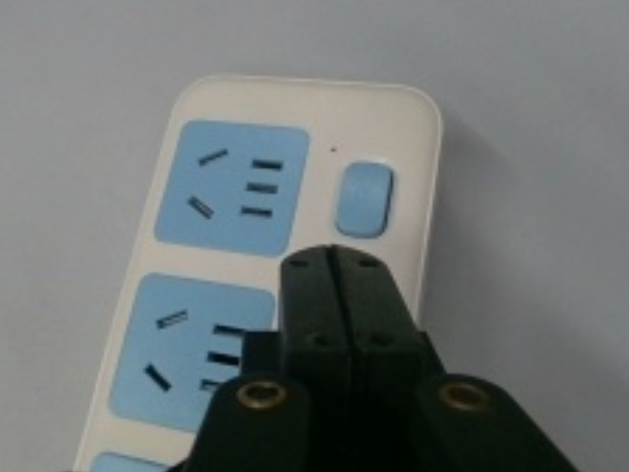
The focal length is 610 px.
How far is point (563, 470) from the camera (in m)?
0.056
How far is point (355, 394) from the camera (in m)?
0.071
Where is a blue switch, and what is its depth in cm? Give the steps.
Position in the image: (360, 198)
Endpoints: (365, 164), (365, 237)
Span in the image = 237 - 164 = 73 px
Physical span ≈ 1.8 cm
Distance = focal length * physical span / span in the image = 610 * 1.8 / 73 = 15.0 cm
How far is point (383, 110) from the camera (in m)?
0.150
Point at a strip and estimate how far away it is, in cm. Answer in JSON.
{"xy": [290, 178], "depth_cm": 14.9}
